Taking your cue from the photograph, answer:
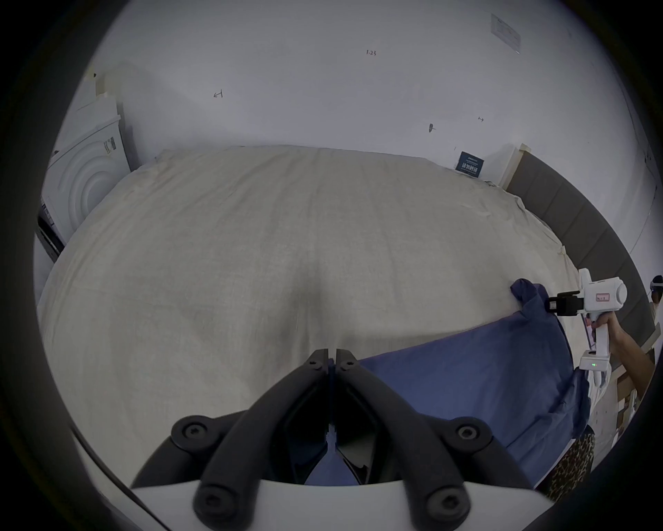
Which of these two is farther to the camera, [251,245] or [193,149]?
[193,149]

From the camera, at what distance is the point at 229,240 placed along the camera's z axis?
0.296 m

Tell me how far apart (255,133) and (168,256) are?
742mm

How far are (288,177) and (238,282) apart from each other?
0.332 m

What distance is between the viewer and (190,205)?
0.355 m

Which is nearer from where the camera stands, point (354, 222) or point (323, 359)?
point (323, 359)

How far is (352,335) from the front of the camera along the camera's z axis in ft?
0.723

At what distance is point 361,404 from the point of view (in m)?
0.065

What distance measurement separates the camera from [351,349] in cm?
20.9

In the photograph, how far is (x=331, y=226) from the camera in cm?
34.2

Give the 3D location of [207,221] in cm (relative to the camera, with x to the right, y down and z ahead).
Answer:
(-23.9, -8.6, 32.2)

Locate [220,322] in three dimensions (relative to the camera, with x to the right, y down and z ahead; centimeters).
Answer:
(-13.6, 6.8, 20.8)

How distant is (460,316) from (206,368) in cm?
34.7

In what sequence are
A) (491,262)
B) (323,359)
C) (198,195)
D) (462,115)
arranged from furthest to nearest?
(462,115) → (198,195) → (491,262) → (323,359)

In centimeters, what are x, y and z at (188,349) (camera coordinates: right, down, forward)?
(-17.1, 9.9, 17.8)

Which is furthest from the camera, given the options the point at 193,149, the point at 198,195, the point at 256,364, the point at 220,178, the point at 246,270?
the point at 193,149

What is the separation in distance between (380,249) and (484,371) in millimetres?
250

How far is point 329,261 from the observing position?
0.290 m

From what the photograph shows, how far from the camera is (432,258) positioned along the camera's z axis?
1.062ft

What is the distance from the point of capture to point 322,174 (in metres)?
0.500

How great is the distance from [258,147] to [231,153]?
120mm

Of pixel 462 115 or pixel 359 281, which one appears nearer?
pixel 359 281

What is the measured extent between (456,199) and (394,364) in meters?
0.567
